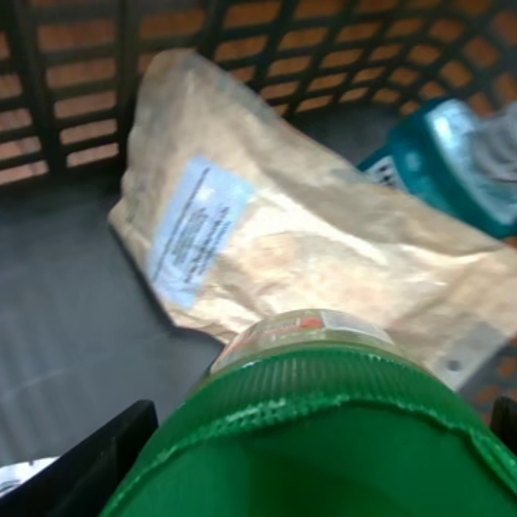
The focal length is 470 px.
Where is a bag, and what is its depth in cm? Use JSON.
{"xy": [297, 244], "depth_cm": 22.6}
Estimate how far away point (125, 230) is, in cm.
23.5
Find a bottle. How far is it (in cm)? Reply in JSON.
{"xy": [477, 151], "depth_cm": 21.0}
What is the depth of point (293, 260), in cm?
22.8
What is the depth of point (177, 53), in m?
0.203
